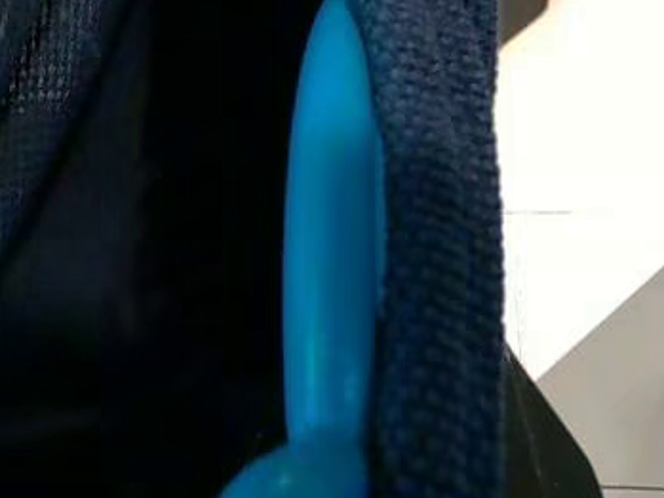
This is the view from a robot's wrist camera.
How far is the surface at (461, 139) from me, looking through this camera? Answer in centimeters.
6.4 cm

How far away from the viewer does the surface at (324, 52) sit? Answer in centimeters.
6.5 cm

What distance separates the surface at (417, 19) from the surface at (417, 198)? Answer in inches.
0.6 in

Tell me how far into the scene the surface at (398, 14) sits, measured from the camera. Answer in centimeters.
6.3 cm

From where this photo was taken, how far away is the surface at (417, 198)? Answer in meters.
0.061 m

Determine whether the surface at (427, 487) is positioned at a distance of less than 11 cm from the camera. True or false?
True

